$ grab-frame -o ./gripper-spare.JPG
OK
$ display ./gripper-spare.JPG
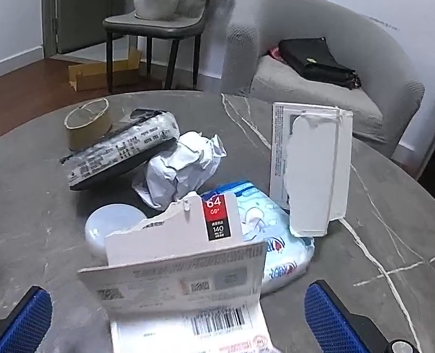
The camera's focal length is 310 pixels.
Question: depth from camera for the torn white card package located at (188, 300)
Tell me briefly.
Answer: Its depth is about 5.1in.

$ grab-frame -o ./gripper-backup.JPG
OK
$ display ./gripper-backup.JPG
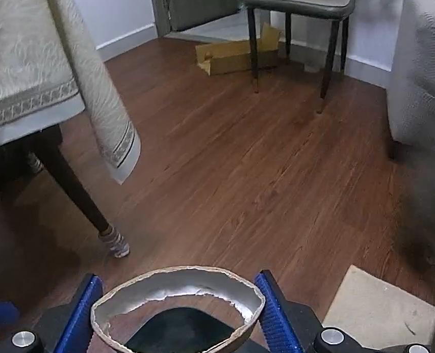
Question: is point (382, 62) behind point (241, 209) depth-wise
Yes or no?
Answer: yes

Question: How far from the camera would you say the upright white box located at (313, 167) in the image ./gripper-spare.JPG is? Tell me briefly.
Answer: 6.7in or so.

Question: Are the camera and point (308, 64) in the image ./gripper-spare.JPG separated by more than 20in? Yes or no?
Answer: yes

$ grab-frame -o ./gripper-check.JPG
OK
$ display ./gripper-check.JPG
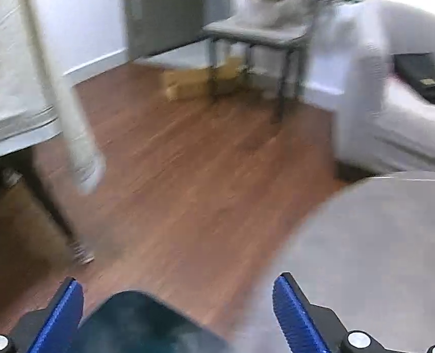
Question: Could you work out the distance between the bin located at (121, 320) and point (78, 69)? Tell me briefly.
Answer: About 72.1in, straight-line.

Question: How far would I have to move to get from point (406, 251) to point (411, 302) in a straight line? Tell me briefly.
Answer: roughly 1.9in

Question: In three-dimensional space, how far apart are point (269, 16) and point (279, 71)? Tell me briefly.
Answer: My estimate is 19.3in.

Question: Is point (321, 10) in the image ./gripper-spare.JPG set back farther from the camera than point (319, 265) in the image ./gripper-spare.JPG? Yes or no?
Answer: yes

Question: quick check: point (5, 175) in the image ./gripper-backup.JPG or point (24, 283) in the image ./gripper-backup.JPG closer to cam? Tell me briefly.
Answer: Point (24, 283) in the image ./gripper-backup.JPG is the nearer one.

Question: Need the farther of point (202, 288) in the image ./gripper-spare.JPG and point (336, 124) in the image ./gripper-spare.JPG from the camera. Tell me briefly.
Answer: My answer is point (336, 124) in the image ./gripper-spare.JPG.

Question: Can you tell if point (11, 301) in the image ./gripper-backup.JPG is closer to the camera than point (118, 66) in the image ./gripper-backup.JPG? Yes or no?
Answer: yes

